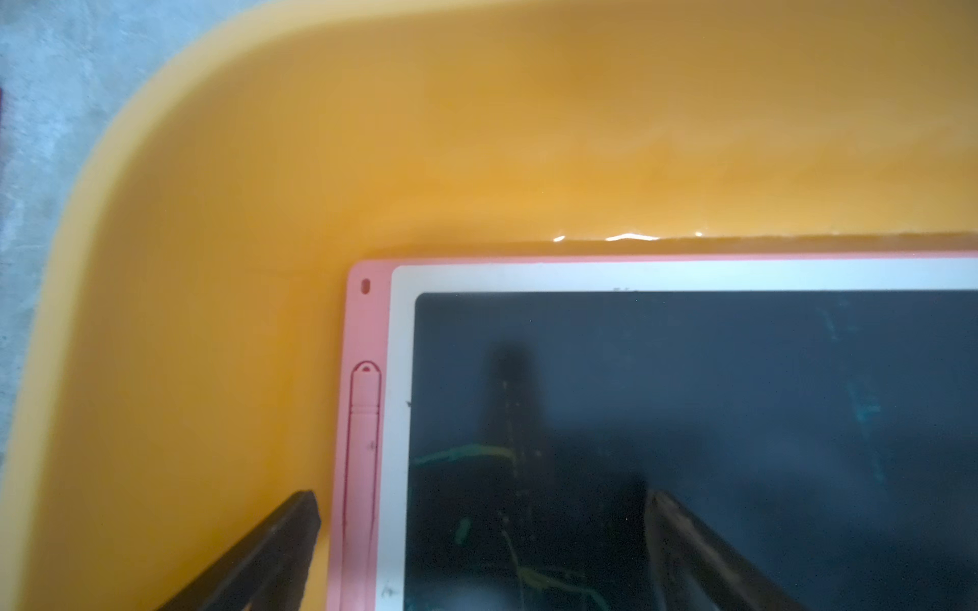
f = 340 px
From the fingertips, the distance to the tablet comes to 9.0 centimeters.
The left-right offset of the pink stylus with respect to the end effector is 3.8 centimeters left.
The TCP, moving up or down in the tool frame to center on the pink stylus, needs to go 1.8 centimeters up.
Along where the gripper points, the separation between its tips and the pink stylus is 2.7 centimeters.
